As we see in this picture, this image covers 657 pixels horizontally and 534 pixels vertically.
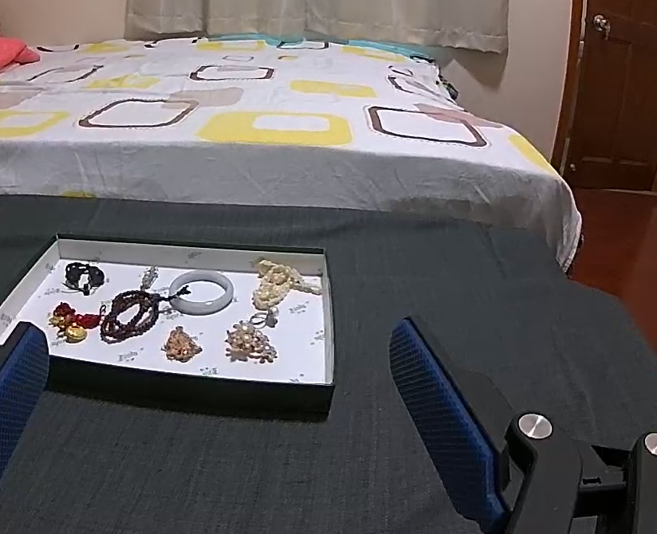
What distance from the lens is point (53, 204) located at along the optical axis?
0.682 metres

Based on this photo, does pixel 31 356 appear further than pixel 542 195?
No

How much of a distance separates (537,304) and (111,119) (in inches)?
31.73

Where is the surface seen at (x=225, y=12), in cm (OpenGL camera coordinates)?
(-39.8, 105.6, -180.5)

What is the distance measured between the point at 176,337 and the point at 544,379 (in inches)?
14.16

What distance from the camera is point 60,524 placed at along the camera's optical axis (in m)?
0.266

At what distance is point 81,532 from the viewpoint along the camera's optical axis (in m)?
0.267

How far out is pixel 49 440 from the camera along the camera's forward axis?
324mm

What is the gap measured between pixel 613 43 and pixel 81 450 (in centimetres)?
253.4

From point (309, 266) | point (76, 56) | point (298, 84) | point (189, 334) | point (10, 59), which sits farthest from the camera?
point (76, 56)

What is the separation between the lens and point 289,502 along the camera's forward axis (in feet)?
1.047

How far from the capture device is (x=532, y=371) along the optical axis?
452 millimetres

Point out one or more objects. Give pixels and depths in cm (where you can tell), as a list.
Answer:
- bed (134, 143): 72.8 cm
- pale jade bangle (203, 292)
- shallow dark-rimmed tray (321, 330)
- dark red bead bracelet (134, 314)

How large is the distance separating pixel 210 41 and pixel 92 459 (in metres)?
1.914

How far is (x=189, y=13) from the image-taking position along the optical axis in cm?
182.7

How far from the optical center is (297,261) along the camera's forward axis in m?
0.551

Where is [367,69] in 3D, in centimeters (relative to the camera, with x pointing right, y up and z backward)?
(14.5, 62.1, -147.9)

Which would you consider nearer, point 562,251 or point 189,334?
point 189,334
